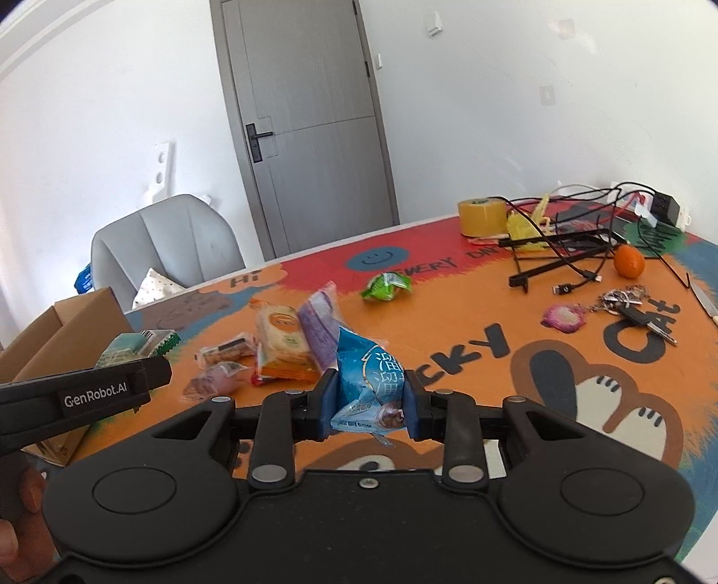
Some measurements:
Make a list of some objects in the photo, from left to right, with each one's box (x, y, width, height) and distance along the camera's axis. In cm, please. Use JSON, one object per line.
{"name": "gray chair", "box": [91, 195, 154, 116], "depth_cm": 88.1}
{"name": "gray door", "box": [222, 0, 172, 257], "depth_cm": 154.5}
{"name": "orange snack packet", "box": [251, 301, 68, 80], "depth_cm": 26.0}
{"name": "purple snack packet", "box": [297, 282, 45, 89], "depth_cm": 29.1}
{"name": "green candy wrapper", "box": [361, 272, 50, 29], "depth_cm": 35.3}
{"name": "yellow tape roll", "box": [458, 198, 49, 39], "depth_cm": 47.8}
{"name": "pink keychain pendant", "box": [541, 304, 46, 29], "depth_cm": 27.2}
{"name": "orange fruit", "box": [613, 245, 33, 34], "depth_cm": 30.0}

